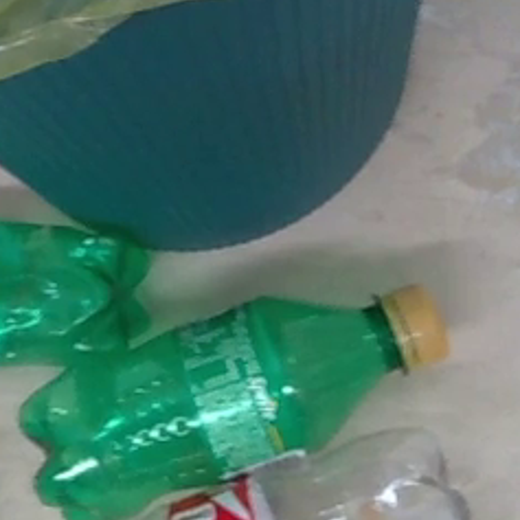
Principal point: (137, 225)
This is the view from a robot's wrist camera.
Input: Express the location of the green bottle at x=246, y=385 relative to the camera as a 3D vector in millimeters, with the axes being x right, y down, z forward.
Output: [38, 56, 301]
